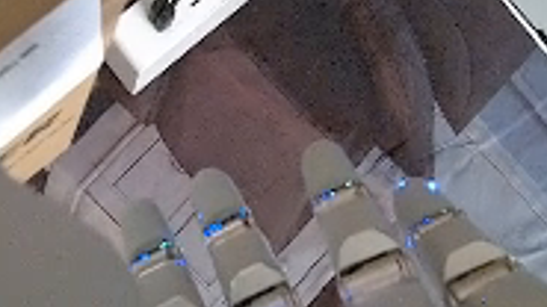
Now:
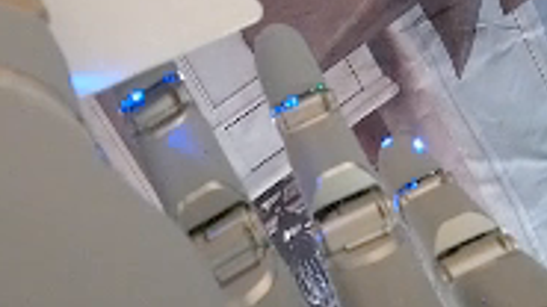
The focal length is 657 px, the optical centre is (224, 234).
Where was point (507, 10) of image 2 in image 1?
[457, 130]
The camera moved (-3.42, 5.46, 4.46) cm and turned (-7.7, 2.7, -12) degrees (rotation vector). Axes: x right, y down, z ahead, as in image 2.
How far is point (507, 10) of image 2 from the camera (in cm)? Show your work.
Match in image 1: (457, 130)
Lens distortion: small, but non-square pixels can throw off triangulation
Depth ≈ 60.7 cm
